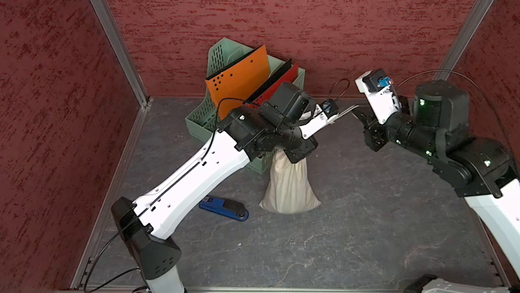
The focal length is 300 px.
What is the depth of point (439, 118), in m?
0.43
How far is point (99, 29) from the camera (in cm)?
96.8
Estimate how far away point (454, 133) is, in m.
0.43
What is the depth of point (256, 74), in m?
0.96
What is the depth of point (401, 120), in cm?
51.5
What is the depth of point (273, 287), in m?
0.80
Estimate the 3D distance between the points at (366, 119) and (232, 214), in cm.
52.2
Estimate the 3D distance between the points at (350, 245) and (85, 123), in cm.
86.7
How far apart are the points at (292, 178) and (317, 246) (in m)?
0.24
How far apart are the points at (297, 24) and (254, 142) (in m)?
0.65
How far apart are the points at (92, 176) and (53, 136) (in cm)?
22.7
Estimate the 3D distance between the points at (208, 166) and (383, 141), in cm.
32.7
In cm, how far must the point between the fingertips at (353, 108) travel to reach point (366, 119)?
3.9
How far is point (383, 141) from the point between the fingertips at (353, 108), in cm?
10.5
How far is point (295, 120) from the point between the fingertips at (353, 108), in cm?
16.0
